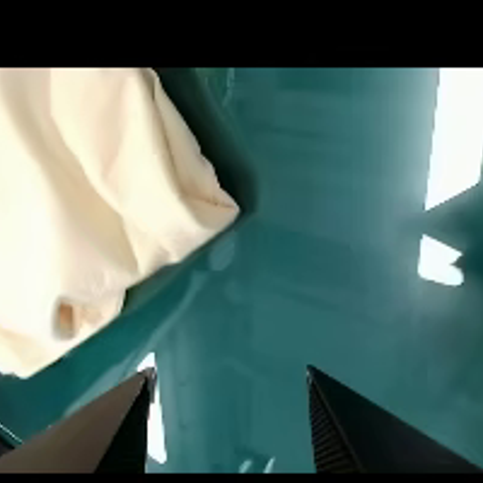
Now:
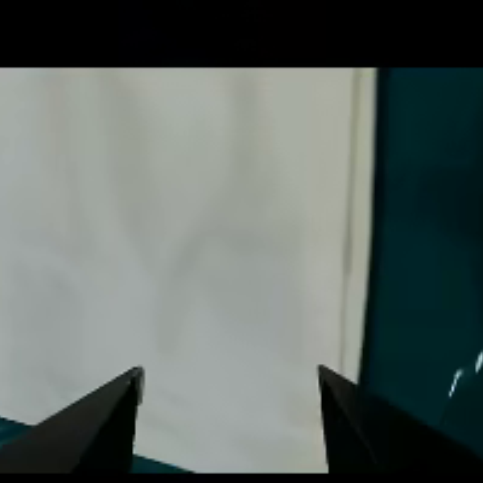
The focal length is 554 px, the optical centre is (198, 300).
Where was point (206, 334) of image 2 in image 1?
out of view
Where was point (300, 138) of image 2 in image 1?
out of view
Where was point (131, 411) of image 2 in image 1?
on the gripper
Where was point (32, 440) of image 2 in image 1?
on the gripper
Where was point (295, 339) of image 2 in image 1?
out of view
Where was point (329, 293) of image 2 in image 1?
out of view
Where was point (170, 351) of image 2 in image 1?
out of view
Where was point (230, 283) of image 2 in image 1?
out of view
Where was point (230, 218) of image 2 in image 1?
out of view
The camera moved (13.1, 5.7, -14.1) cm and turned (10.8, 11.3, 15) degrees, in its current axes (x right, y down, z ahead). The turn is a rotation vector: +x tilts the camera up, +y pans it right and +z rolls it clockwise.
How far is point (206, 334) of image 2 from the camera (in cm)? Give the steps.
Same point in image 1: out of view, so can't triangulate
Depth by eye: about 30.6 cm
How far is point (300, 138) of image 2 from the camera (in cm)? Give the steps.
Same point in image 1: out of view, so can't triangulate
Depth by eye: about 24.9 cm
